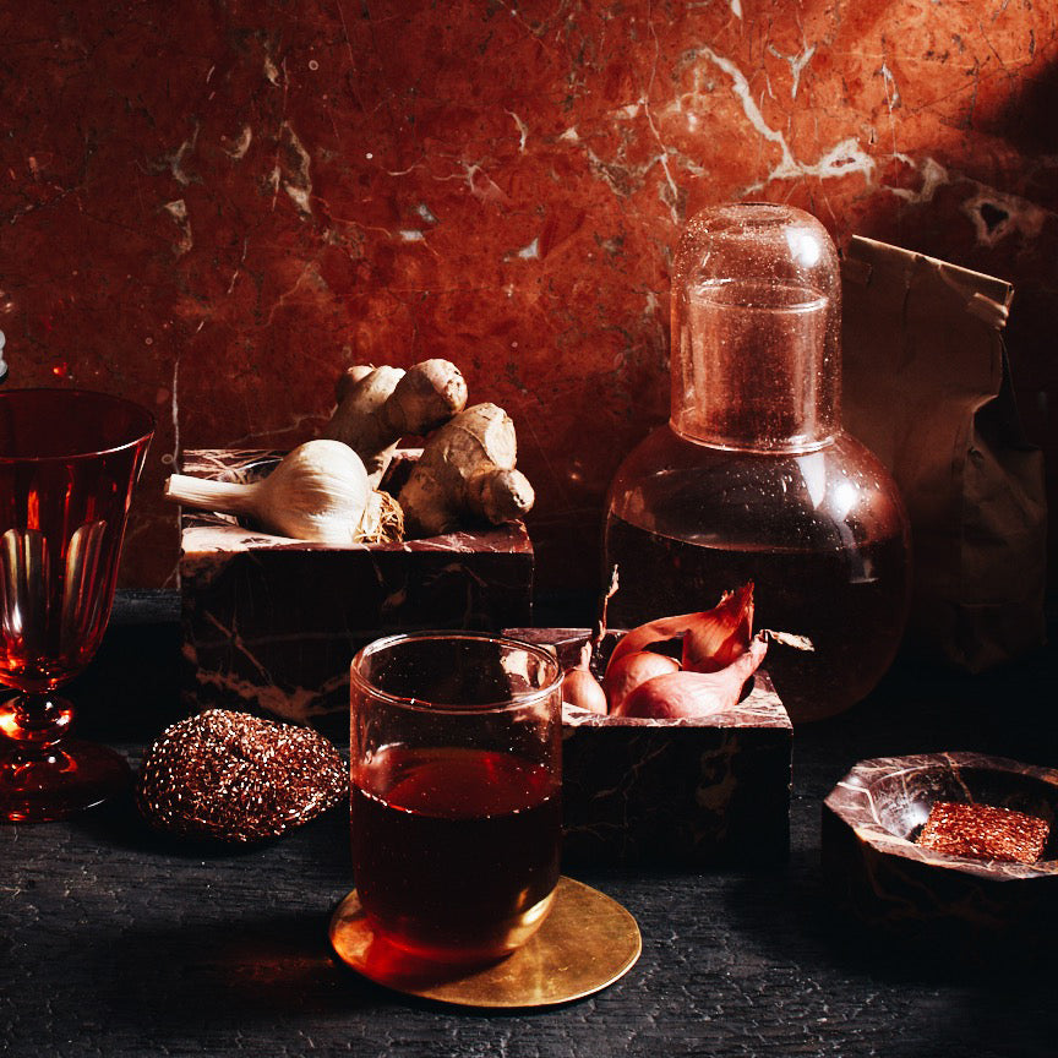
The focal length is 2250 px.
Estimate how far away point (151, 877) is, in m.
0.776
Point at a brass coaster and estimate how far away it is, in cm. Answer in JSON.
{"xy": [518, 979], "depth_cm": 72.3}
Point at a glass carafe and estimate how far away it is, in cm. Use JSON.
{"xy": [765, 464], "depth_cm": 86.5}
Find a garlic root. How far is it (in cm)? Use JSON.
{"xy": [293, 494], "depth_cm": 87.0}
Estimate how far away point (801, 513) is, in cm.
85.9
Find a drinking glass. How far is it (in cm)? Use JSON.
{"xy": [456, 791], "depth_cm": 71.7}
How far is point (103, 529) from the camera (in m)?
0.813
